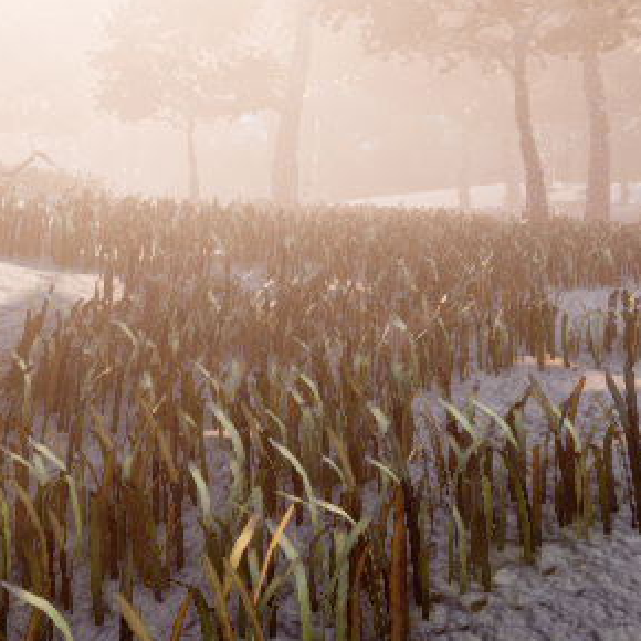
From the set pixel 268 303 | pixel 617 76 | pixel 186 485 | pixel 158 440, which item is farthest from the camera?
pixel 617 76

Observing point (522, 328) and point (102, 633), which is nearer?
point (102, 633)

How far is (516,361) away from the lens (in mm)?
12126

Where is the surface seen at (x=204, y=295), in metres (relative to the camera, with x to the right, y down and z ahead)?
(-1.99, -0.55, 12.39)

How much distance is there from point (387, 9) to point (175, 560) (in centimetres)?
2814

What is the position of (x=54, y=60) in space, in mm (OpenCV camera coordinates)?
(-20351, -20032, 51708)

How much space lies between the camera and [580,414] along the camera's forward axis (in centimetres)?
910

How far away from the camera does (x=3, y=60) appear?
50.1 m

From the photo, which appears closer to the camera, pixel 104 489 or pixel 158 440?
pixel 104 489

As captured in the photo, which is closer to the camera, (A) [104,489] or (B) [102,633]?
(B) [102,633]

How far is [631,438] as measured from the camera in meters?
5.83

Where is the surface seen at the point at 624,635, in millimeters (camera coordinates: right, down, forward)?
(1842, 1828, 4669)

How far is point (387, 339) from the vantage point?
11582 millimetres

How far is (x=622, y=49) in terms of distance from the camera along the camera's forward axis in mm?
59168

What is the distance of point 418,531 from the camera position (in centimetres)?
512

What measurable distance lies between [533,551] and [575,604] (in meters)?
0.59

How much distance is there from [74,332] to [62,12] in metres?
55.3

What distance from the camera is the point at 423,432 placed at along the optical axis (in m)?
8.86

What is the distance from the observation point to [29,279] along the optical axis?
13.8 m

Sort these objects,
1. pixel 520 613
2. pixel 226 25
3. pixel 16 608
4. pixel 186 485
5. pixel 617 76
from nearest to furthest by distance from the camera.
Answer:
pixel 520 613 < pixel 16 608 < pixel 186 485 < pixel 226 25 < pixel 617 76

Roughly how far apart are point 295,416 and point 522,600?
8.24 feet

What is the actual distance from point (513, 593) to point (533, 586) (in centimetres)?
17

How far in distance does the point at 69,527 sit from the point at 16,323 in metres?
6.04
